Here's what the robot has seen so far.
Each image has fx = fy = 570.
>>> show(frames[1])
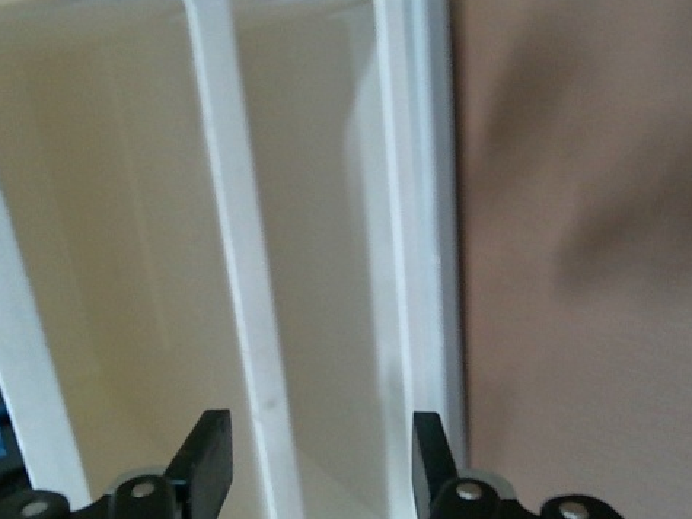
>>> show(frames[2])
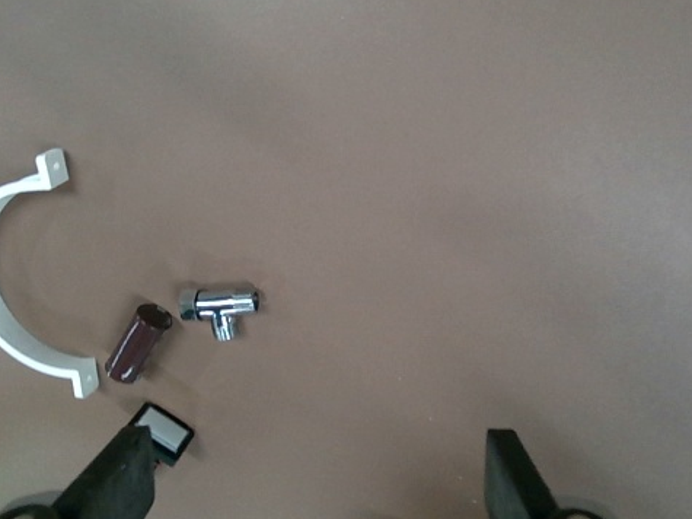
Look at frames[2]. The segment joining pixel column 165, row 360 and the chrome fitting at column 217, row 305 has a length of three inches.
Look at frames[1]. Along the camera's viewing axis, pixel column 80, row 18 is seven inches out.
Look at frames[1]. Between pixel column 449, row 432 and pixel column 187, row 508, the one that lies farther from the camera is pixel column 449, row 432.
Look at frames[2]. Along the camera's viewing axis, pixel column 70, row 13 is sixteen inches out.
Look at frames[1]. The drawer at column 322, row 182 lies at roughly ten inches from the camera.
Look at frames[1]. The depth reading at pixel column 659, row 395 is seven inches.
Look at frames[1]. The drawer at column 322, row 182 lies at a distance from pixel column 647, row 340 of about six inches.
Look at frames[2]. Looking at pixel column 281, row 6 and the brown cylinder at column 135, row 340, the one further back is the brown cylinder at column 135, row 340.
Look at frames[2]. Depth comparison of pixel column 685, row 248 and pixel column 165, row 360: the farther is pixel column 165, row 360.
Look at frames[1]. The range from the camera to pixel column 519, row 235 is eight inches.
